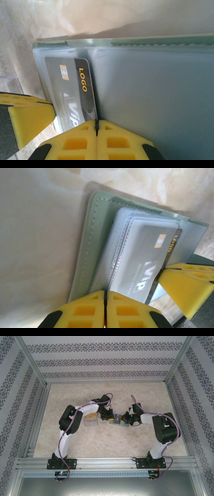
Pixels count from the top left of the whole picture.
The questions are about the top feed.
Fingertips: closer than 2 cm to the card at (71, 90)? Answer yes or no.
No
